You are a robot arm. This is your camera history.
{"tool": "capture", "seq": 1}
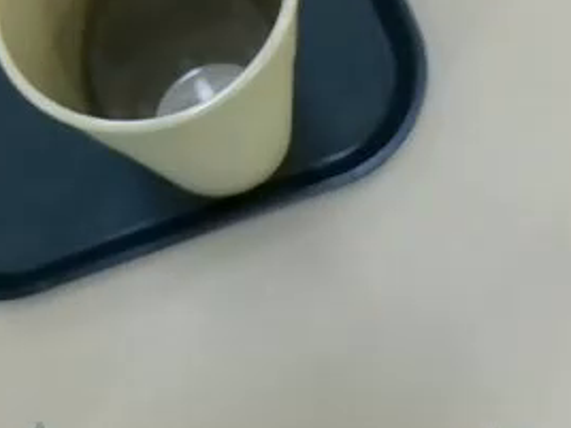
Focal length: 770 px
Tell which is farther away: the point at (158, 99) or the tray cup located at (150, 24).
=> the point at (158, 99)
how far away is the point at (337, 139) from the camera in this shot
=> 345 millimeters
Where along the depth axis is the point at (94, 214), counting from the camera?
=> 350 millimeters
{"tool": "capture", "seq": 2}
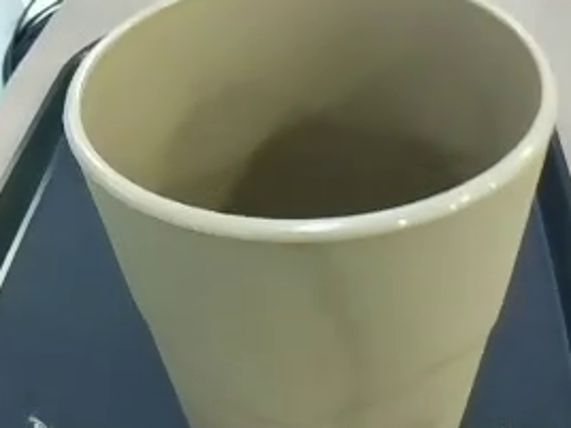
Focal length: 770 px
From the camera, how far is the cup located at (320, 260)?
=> 105 millimeters
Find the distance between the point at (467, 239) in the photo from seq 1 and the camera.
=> 340 millimeters
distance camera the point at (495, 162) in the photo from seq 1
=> 344 millimeters
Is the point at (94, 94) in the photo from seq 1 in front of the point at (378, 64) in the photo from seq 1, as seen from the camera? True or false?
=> true
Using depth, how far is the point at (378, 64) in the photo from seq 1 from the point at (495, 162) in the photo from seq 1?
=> 70 millimeters
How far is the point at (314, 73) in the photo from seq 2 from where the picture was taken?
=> 177 millimeters
